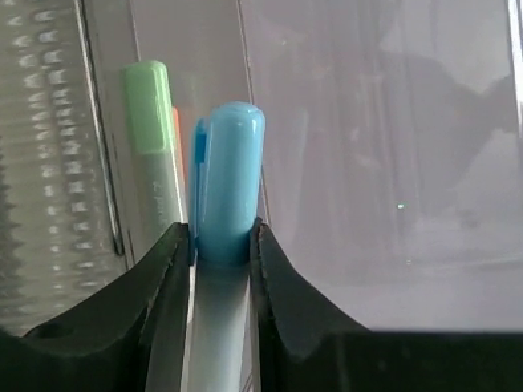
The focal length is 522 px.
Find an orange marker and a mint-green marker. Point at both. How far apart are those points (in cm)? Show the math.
Orange marker: at (178, 137), depth ≈ 28.8 cm
Mint-green marker: at (150, 116), depth ≈ 26.3 cm
Gap in the image plane ≈ 1.4 cm
Depth gap = 28.8 − 26.3 = 2.5 cm
Total distance = √(gap in the image plane² + depth gap²) = √(1.4² + 2.5²) = 2.9 cm
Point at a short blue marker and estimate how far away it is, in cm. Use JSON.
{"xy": [230, 176], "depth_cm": 13.2}
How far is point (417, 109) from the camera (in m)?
0.387
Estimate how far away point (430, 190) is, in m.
0.392
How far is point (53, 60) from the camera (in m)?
0.130
